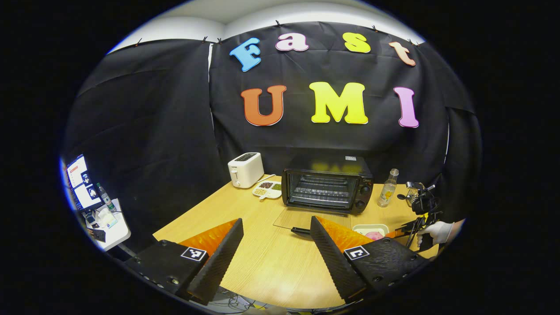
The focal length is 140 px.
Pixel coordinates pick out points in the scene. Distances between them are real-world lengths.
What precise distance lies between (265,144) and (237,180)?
1.120 ft

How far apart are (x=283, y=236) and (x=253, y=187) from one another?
1.263 feet

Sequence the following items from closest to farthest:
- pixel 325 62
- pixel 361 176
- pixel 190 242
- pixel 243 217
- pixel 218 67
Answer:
1. pixel 190 242
2. pixel 361 176
3. pixel 243 217
4. pixel 325 62
5. pixel 218 67

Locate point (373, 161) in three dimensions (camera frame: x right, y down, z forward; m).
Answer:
(0.567, 0.023, 0.719)

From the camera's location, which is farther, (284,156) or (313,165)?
(284,156)

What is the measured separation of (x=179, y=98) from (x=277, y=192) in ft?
2.966

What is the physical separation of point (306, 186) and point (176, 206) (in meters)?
0.880

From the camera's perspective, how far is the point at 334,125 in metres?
0.755

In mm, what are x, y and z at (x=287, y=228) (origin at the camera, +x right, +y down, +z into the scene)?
(26, 289, 450)

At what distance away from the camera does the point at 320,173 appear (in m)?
0.466

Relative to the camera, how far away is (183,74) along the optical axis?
2.069 feet

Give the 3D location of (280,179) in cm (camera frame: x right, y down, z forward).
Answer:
(0.3, 14.7, 83.5)

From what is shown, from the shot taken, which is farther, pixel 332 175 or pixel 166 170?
pixel 166 170

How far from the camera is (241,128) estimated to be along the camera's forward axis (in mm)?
928

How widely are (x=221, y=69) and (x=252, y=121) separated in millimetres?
566

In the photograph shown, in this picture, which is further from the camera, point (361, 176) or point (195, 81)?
point (195, 81)

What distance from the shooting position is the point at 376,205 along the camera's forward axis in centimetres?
47.5

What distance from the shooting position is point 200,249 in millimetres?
70

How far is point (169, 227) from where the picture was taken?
1.313 feet

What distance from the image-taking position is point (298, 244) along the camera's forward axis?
369 millimetres

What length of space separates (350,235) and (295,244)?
37.1 cm

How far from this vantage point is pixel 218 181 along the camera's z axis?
1.011 m

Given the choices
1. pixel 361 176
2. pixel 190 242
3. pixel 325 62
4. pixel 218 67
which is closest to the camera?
pixel 190 242
